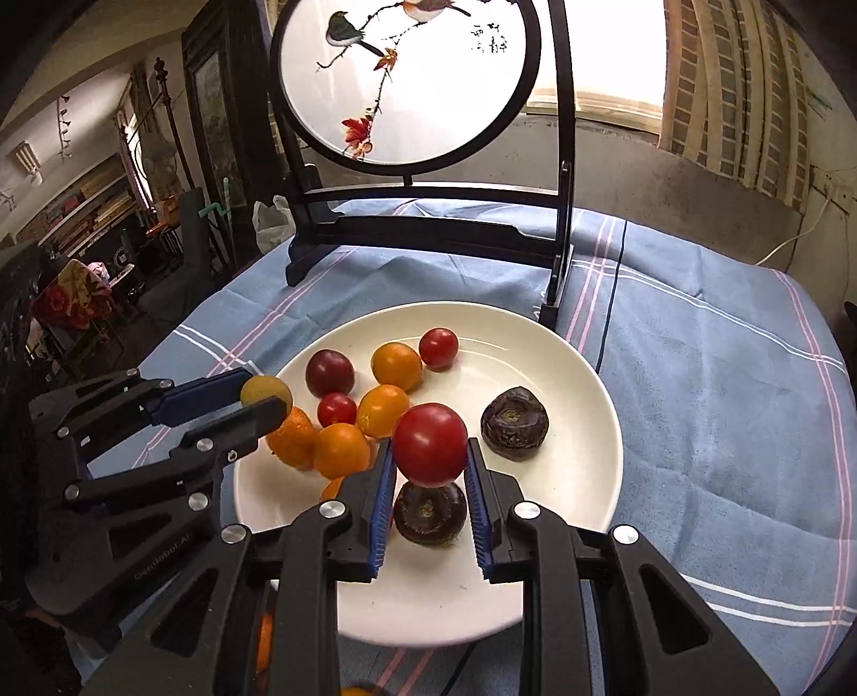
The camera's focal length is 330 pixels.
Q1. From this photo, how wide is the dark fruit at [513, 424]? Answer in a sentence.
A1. To grasp the dark fruit at [513, 424], the gripper must open about 42 mm.

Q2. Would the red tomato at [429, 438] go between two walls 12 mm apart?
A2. no

